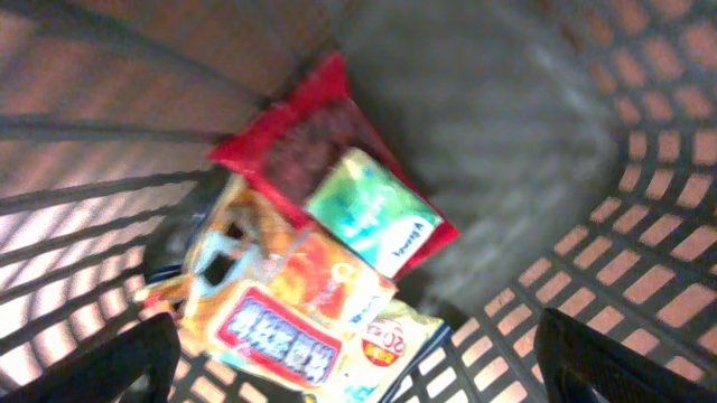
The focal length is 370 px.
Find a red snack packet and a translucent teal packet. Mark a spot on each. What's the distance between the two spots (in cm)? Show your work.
Red snack packet: at (285, 152), depth ≈ 24.2 cm
Translucent teal packet: at (374, 214), depth ≈ 22.9 cm
Offset across the image ≈ 7.1 cm
Depth offset = 24.2 − 22.9 = 1.3 cm
Total distance = √(offset across the image² + depth offset²) = √(7.1² + 1.3²) = 7.2 cm
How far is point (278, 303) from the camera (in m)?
0.268
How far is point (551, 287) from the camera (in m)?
0.256
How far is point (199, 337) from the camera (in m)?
0.241
